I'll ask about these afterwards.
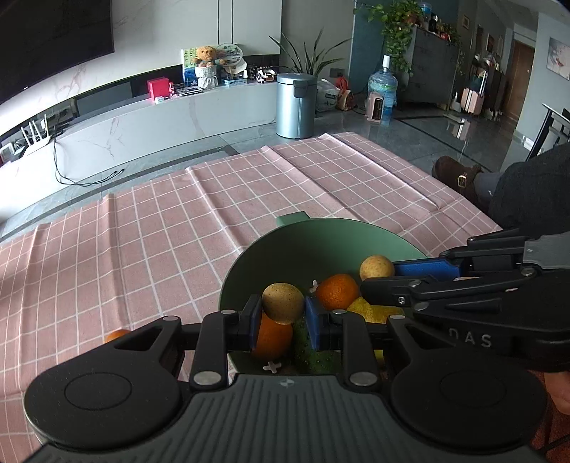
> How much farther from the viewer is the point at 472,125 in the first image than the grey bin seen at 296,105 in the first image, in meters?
1.177 meters.
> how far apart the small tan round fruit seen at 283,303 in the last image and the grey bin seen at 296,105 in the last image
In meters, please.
1.510 meters.
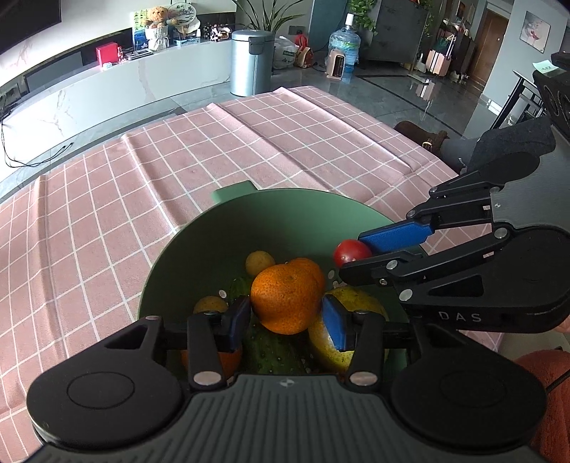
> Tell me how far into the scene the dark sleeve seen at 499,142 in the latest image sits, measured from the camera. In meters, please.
0.367 meters.
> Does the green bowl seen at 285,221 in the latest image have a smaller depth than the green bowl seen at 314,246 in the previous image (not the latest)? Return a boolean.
True
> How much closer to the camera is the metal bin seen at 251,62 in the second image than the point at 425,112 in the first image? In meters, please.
1.328 meters.
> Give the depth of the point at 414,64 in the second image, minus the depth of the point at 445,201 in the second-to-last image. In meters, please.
2.279 meters.
